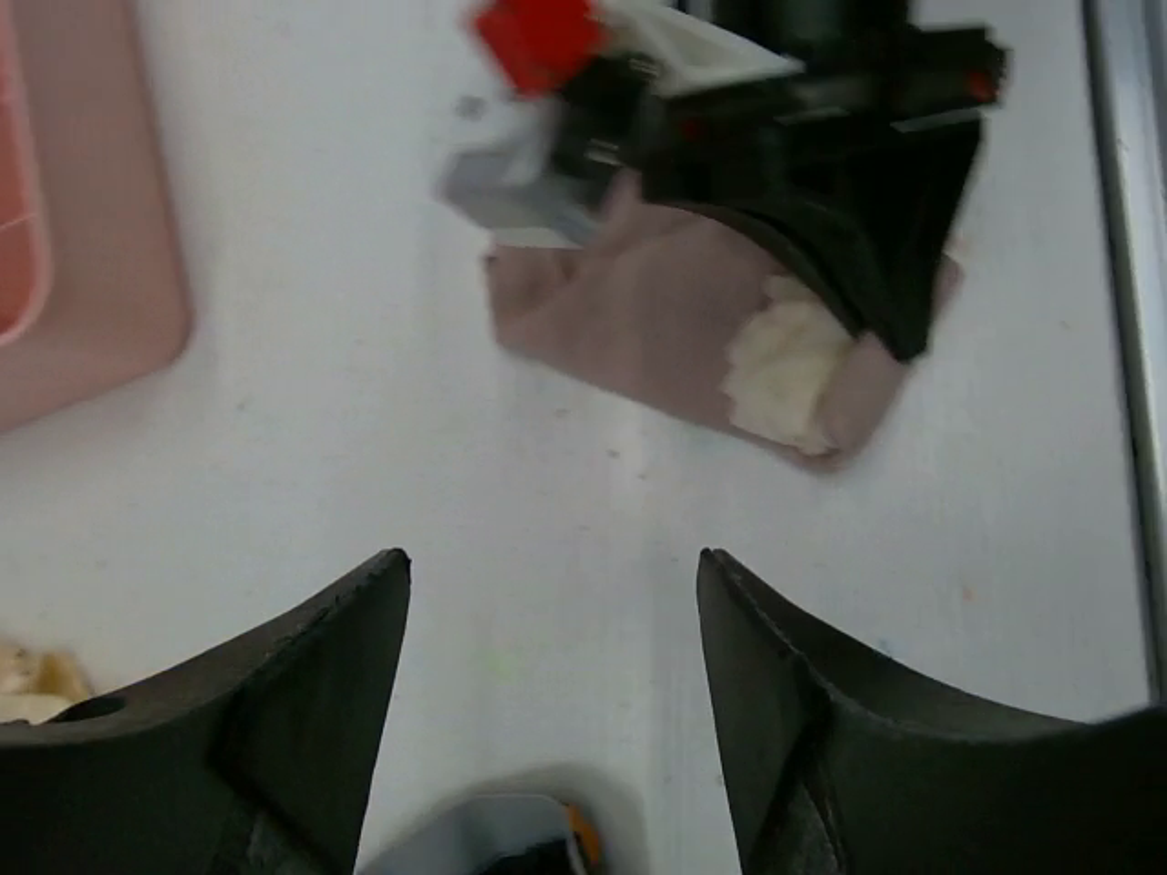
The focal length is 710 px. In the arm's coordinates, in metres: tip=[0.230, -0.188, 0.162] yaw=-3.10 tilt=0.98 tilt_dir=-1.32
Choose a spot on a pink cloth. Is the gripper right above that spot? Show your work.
Pink cloth: at (633, 314)
Spot straight below the gripper: (676, 542)
Offset right in the image ≈ -0.017 m
Offset up in the image ≈ 0.095 m
Image right, in the arm's axes = (cos(yaw), sin(yaw)) = (cos(-3.10), sin(-3.10)) = (-0.999, -0.042)
Image up, in the arm's axes = (-sin(yaw), cos(yaw)) = (0.042, -0.999)
Move = offset right × image right + offset up × image up = -0.017 × (-0.999, -0.042) + 0.095 × (0.042, -0.999) = (0.021, -0.094) m
Target = tip + move = (0.230, -0.188) + (0.021, -0.094) = (0.251, -0.282) m
Length of the move = √(0.021² + (-0.094)²) = 0.096 m
Lined up (within 0.02 m)? 0.096 ≥ 0.02, so no
